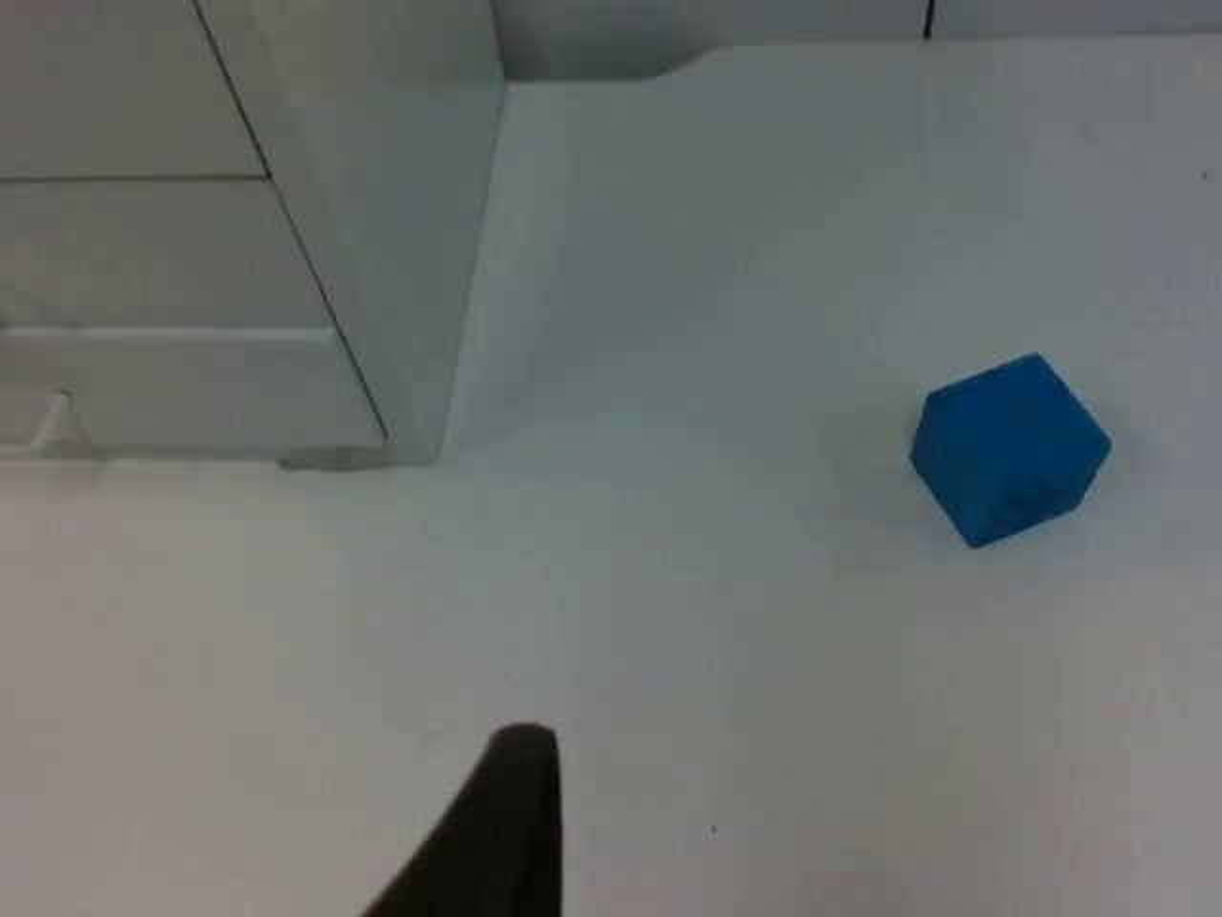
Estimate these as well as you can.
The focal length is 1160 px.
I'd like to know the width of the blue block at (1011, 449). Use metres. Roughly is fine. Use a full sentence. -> The estimated width of the blue block at (1011, 449) is 0.07 m.
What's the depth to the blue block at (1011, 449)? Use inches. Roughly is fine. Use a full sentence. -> The blue block at (1011, 449) appears at a camera distance of 17 in.
